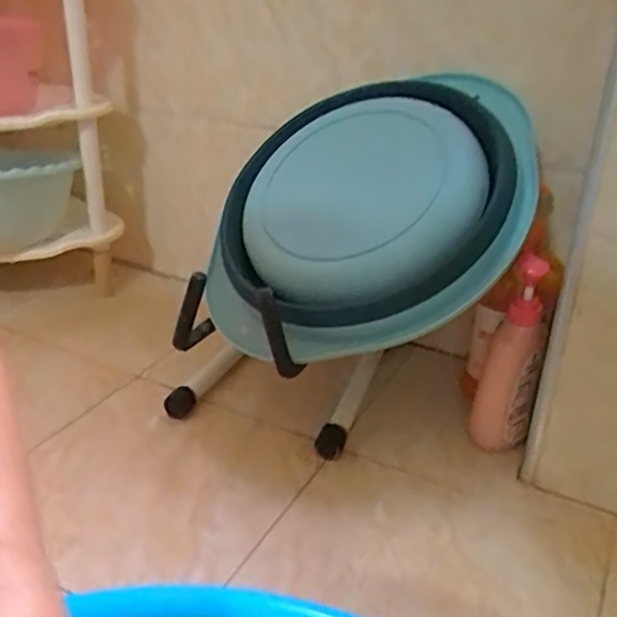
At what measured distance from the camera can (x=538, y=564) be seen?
606 mm

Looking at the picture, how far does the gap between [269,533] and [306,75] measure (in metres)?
0.574

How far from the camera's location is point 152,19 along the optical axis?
98.5 centimetres

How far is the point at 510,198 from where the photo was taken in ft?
2.150

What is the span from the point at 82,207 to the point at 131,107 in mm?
180

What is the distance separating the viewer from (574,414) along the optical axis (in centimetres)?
66.8

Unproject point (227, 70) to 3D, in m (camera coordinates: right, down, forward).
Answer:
(-0.116, -0.341, 0.941)

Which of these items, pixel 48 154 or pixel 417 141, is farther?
pixel 48 154

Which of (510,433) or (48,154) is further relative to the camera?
(48,154)

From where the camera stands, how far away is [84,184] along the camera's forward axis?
103.0cm

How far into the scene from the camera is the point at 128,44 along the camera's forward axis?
1.019 metres

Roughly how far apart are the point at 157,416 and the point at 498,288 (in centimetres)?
43.7

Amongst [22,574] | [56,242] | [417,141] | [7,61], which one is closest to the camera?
[22,574]

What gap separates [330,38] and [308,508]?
57.8cm

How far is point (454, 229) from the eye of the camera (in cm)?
70.0

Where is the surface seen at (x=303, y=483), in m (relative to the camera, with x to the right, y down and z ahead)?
(-0.006, 0.189, 0.712)

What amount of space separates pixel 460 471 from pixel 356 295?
0.225 m

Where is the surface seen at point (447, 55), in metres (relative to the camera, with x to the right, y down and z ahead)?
(0.167, -0.305, 0.792)

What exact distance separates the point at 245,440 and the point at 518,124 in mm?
468

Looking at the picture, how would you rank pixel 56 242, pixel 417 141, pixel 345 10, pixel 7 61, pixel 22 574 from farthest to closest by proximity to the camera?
pixel 56 242 → pixel 7 61 → pixel 345 10 → pixel 417 141 → pixel 22 574

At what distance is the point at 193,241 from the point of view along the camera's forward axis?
110.8 cm

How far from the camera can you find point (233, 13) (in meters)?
0.901

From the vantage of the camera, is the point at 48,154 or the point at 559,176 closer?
the point at 559,176
